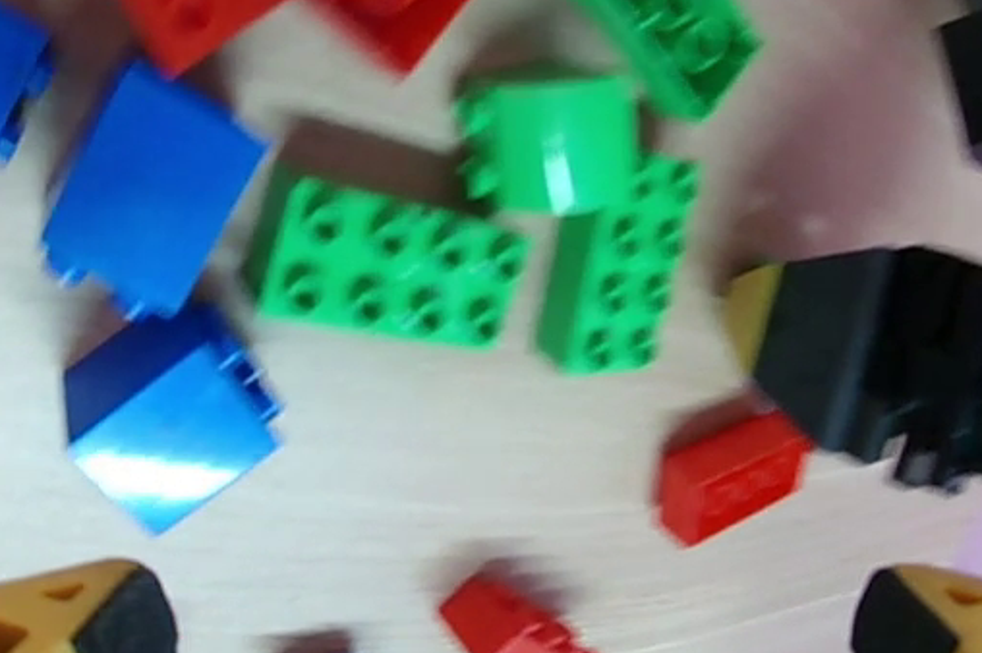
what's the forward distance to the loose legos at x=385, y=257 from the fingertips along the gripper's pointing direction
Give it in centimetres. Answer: 9.6 centimetres
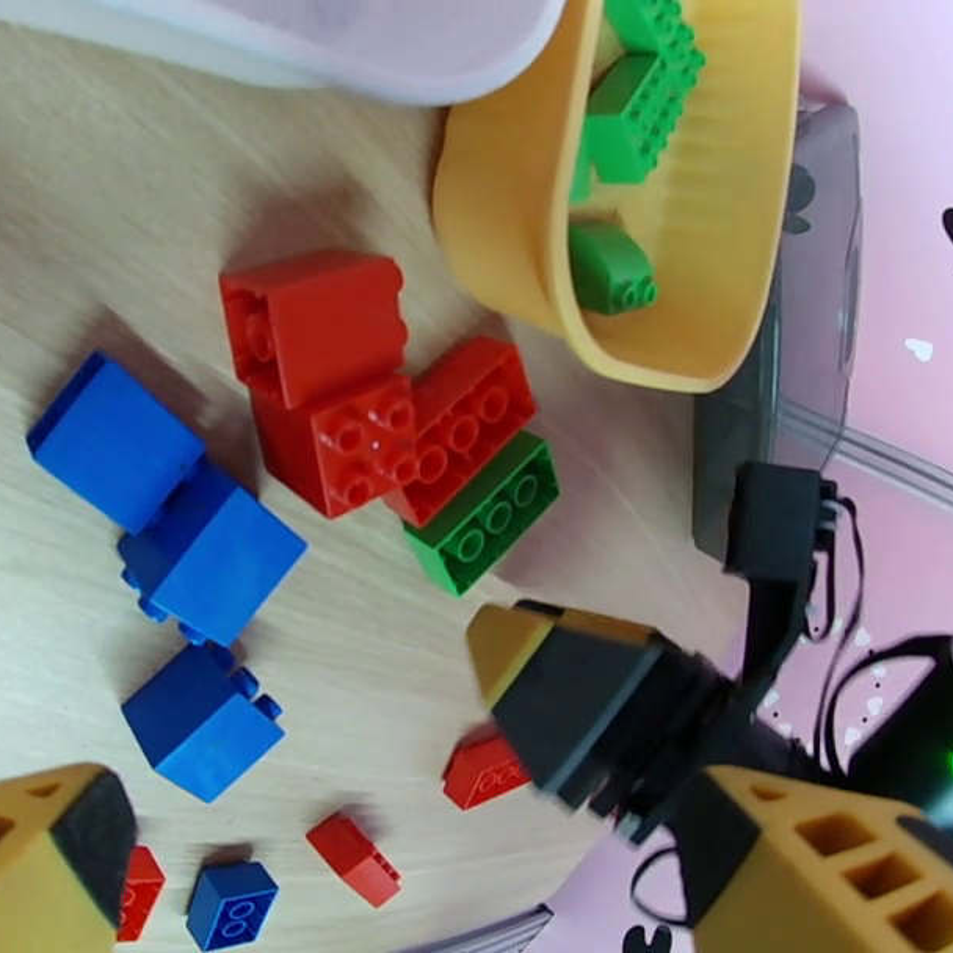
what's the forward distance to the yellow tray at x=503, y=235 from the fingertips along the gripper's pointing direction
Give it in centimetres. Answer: 12.4 centimetres
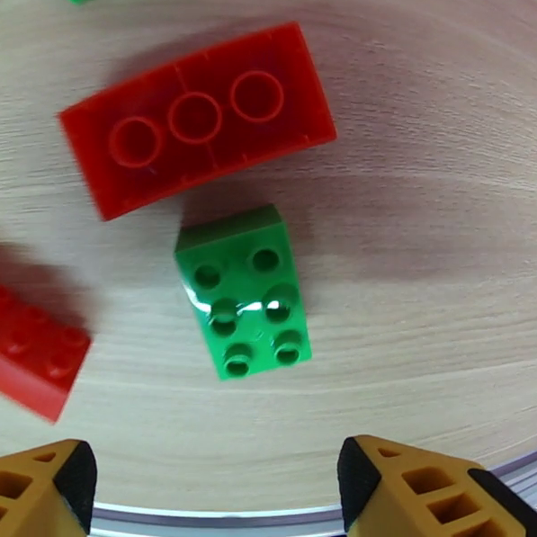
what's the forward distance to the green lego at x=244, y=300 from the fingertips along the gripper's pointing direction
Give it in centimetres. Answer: 3.2 centimetres
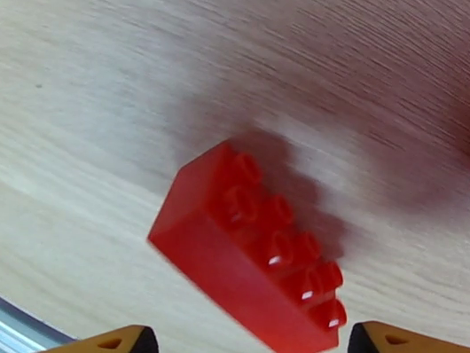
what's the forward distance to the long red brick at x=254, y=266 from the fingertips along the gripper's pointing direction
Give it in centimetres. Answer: 0.7 centimetres
